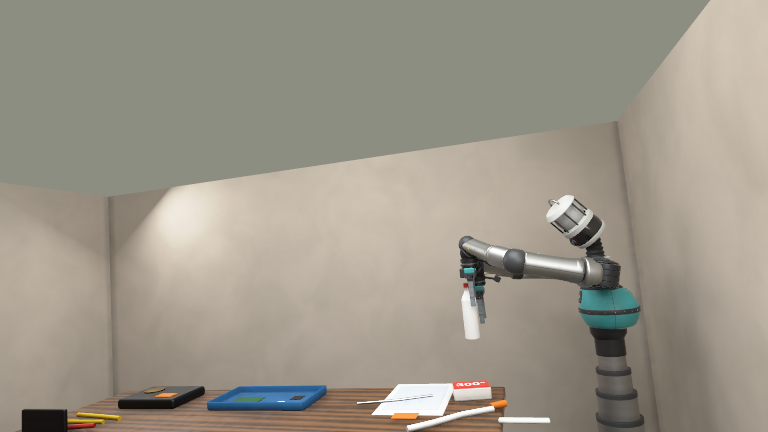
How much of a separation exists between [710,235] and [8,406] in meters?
3.305

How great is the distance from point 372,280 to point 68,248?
1.924m

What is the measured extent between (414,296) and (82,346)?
2.121 metres

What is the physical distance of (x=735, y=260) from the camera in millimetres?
1257

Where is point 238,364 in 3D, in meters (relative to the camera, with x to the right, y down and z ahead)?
(-0.895, 0.913, 2.862)

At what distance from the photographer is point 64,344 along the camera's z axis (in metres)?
2.809

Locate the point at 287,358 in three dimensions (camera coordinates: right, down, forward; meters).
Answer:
(-0.576, 0.850, 2.775)

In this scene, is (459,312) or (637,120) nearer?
(637,120)

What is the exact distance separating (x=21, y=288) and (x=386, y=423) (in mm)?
2296

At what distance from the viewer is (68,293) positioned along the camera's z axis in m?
2.870

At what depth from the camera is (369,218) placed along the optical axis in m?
2.698

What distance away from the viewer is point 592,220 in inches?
67.30

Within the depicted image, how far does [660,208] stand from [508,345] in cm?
102.6

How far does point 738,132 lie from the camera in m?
1.163

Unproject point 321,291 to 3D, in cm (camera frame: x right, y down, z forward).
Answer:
(-36.9, 44.6, 274.7)

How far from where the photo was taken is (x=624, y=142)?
2.278 metres

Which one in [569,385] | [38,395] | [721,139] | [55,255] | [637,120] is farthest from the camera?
[55,255]

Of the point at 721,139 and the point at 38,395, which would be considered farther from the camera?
the point at 38,395

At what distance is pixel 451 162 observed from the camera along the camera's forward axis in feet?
8.501

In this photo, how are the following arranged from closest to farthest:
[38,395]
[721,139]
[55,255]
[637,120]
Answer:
[721,139], [637,120], [38,395], [55,255]

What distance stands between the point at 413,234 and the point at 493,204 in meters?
0.469

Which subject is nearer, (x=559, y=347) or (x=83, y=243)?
(x=559, y=347)

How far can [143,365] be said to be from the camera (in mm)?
3051
